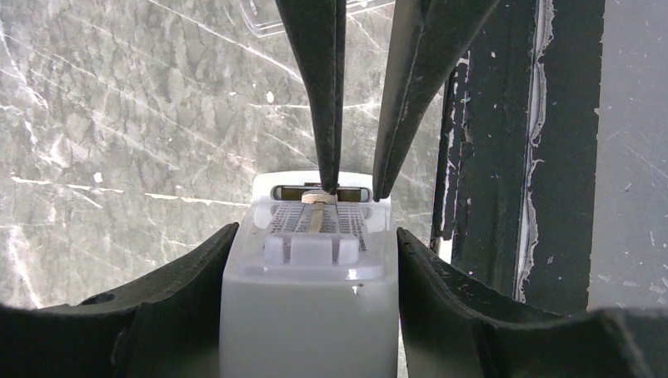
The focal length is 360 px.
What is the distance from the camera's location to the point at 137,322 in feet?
0.210

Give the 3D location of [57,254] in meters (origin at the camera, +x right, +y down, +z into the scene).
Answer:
(-0.205, 0.049, 0.265)

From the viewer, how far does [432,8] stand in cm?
7.4

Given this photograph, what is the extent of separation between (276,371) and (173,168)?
0.233 m

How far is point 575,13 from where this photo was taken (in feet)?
0.931

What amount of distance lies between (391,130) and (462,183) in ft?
0.644

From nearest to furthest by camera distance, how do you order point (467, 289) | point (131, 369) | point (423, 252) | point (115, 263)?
1. point (131, 369)
2. point (467, 289)
3. point (423, 252)
4. point (115, 263)

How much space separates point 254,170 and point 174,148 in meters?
0.063

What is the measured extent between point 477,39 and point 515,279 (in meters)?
0.189

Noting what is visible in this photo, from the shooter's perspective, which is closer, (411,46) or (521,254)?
(411,46)

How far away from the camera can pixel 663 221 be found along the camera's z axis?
0.274 meters

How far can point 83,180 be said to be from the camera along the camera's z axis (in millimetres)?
269

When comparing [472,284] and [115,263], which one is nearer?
[472,284]

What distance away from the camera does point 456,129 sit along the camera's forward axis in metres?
0.278

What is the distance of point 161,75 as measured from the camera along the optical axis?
276mm

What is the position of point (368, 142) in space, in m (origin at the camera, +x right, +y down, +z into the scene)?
(0.027, -0.035, 0.276)

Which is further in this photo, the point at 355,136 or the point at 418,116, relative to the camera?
the point at 355,136

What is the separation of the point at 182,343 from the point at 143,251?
0.212 m

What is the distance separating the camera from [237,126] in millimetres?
275

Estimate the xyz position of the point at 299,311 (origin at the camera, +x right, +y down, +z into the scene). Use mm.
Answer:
(-7, 25, 73)

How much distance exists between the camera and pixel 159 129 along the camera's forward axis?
273 mm

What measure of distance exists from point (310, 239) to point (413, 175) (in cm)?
20.9

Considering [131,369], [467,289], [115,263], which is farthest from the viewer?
[115,263]
